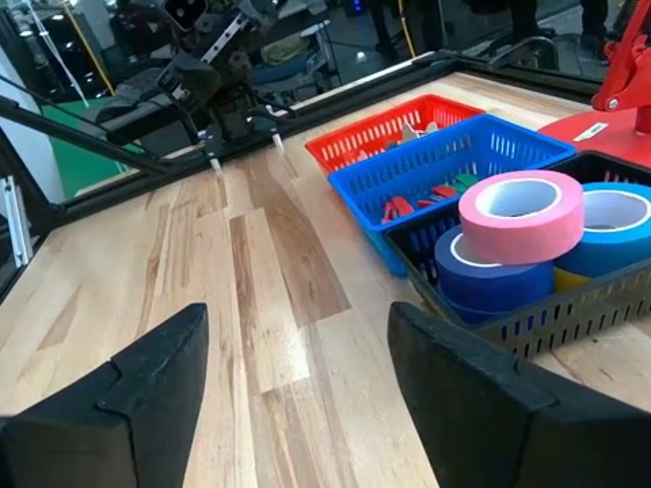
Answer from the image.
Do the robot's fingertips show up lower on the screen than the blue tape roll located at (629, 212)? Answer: yes
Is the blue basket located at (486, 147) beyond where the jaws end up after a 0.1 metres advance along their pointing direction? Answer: yes
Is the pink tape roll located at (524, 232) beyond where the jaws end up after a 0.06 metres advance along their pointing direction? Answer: yes
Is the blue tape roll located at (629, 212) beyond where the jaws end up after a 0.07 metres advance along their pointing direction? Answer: yes
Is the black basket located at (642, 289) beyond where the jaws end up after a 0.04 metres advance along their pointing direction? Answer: yes
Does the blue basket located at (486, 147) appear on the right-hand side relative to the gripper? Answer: yes
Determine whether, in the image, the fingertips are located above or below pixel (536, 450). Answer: above
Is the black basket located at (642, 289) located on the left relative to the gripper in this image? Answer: no
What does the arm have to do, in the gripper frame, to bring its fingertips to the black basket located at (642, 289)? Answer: right 0.178 metres, then down 0.043 metres, then forward 0.100 metres
